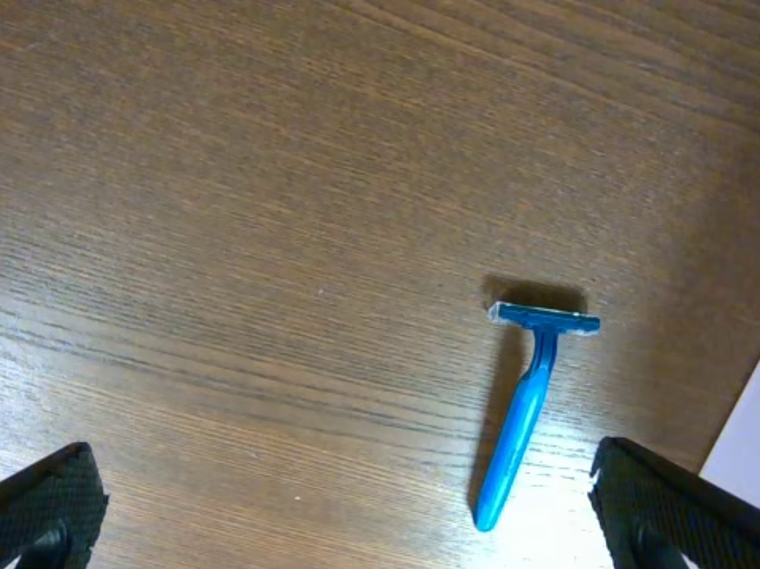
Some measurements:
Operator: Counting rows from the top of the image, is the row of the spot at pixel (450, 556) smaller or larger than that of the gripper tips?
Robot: The row number is larger for the spot at pixel (450, 556).
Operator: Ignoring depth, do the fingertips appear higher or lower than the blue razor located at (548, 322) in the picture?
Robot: The fingertips are lower in the picture.
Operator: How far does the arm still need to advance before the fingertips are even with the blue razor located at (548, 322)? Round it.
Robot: 11 centimetres more.
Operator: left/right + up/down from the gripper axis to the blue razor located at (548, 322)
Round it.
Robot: Move 8 centimetres right and 3 centimetres down.
